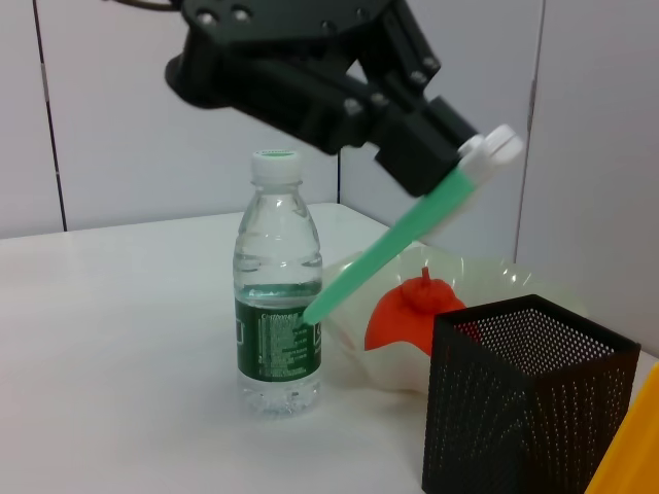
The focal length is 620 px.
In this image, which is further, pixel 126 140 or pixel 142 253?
pixel 126 140

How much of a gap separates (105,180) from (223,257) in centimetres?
22.1

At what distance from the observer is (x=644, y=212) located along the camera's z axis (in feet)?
1.676

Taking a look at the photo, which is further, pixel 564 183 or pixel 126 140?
pixel 126 140

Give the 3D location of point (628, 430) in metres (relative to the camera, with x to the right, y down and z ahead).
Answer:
(0.120, 0.075, 0.258)

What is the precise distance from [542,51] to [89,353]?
47.8cm

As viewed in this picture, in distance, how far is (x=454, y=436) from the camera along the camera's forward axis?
1.062ft

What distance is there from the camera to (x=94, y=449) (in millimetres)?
393

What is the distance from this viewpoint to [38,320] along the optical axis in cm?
56.6

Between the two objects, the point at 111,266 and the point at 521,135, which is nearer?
the point at 521,135

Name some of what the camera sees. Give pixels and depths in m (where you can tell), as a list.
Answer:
- orange [418, 307]: 0.463 m
- glue [392, 240]
- clear fruit plate [484, 281]
- pen holder [525, 396]: 0.272 m

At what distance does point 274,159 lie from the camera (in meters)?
0.383

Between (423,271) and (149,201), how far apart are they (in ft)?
1.703

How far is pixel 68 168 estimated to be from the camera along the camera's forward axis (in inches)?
31.73

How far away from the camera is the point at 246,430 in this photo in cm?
41.3

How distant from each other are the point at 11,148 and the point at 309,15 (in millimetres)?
659

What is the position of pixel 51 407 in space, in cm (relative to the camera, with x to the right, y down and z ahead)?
(-19.7, 11.0, 43.6)

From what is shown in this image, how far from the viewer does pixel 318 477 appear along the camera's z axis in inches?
14.58
